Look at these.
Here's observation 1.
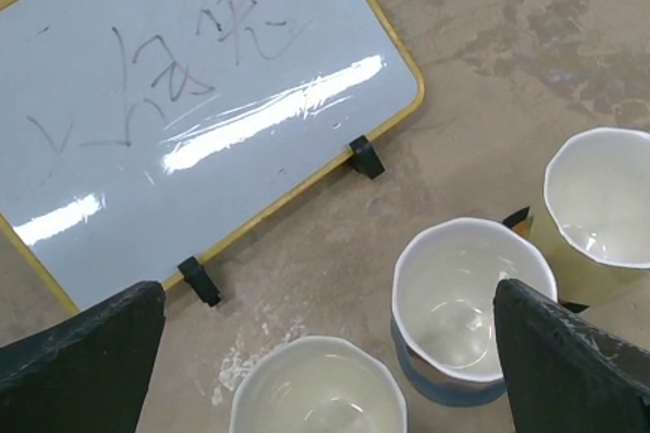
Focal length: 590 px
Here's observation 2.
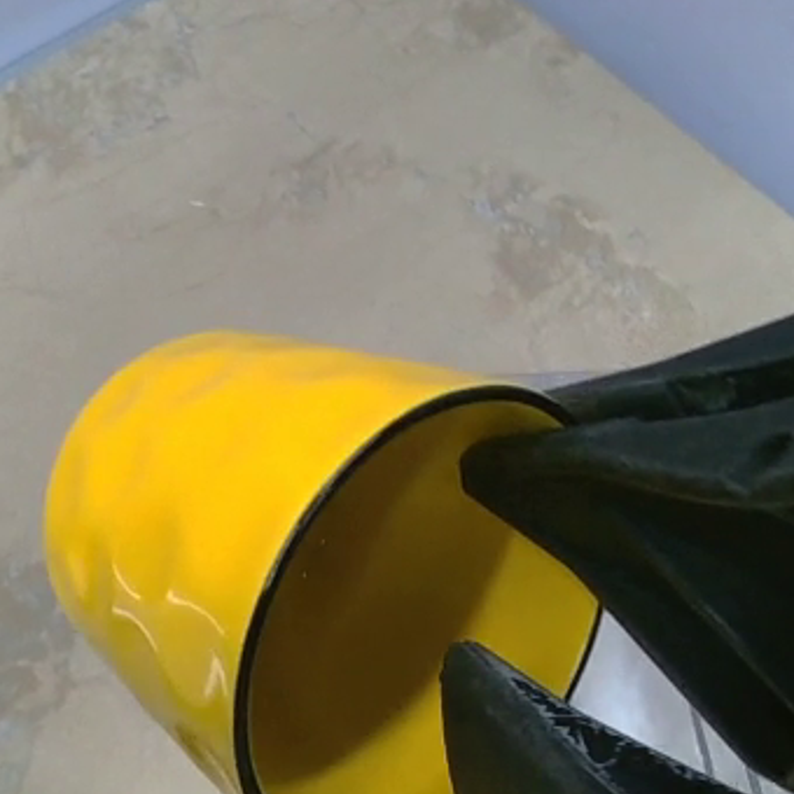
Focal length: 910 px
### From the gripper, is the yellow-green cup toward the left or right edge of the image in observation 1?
right

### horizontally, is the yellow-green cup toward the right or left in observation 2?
left

